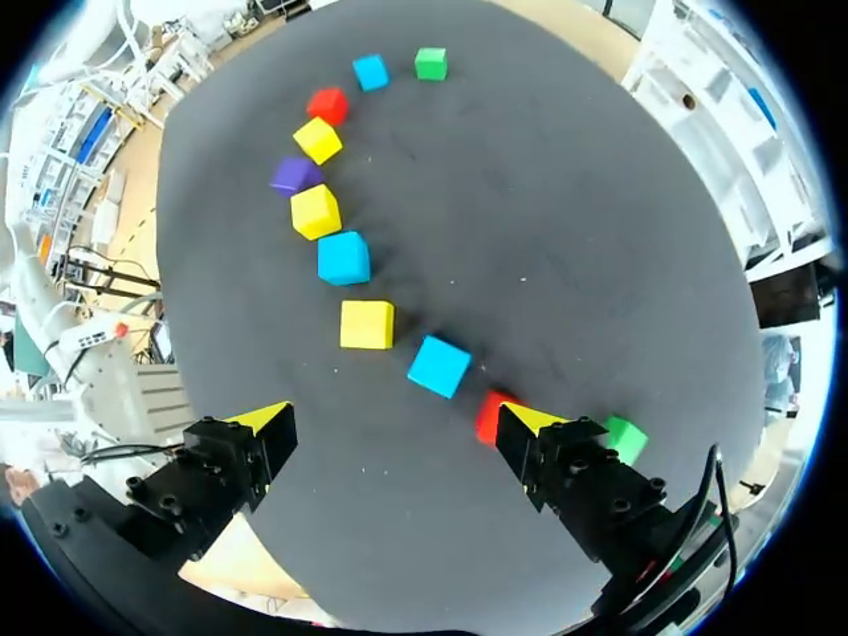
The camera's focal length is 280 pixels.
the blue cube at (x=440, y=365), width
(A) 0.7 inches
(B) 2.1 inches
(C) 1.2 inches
(C) 1.2 inches

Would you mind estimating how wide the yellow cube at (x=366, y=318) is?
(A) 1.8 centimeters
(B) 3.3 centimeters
(B) 3.3 centimeters

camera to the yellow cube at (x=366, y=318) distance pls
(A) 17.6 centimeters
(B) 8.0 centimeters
(A) 17.6 centimeters

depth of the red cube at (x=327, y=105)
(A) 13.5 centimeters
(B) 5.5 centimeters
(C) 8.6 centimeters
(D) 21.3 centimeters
(D) 21.3 centimeters

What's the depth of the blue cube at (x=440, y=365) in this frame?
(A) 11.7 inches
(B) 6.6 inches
(B) 6.6 inches

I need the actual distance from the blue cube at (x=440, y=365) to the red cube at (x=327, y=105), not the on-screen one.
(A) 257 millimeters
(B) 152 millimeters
(A) 257 millimeters

